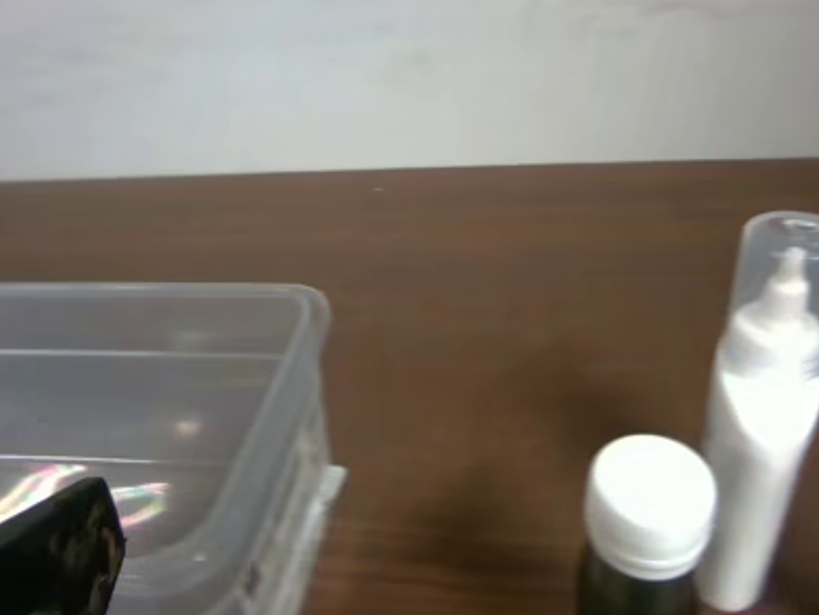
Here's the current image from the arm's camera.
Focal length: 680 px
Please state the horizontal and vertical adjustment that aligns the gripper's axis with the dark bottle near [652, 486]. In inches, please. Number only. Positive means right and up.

(1.9, -1.7)

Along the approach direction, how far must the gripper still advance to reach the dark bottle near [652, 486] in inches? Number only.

2.1

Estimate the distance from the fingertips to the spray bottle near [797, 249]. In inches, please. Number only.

5.8

